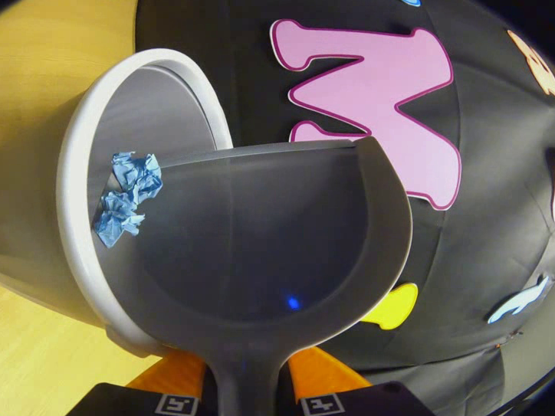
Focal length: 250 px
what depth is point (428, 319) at 27.9 inches
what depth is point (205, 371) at 3.1 inches
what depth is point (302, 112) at 17.1 inches
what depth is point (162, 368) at 3.0 inches
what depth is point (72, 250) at 2.0 inches
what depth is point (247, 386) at 3.0 inches
